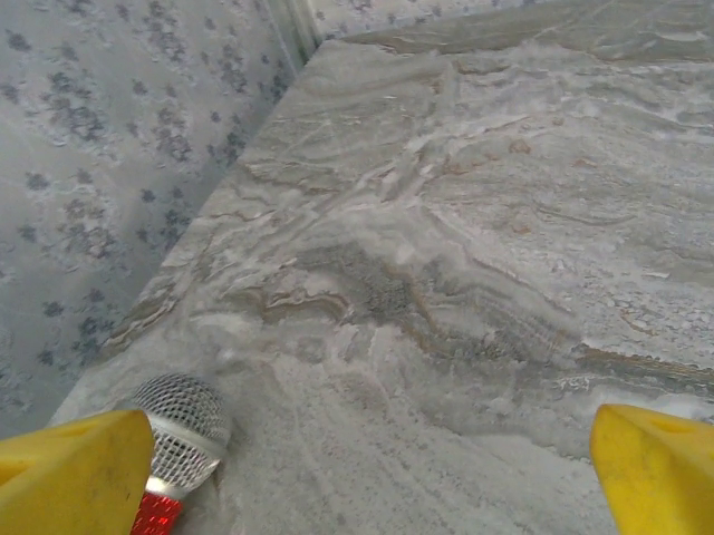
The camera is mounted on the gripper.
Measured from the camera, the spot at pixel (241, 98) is 46.7 cm away.
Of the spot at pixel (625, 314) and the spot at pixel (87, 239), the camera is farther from the spot at pixel (87, 239).
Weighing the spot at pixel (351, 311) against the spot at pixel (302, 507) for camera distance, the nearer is the spot at pixel (302, 507).
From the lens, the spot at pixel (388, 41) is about 45.2 cm away.
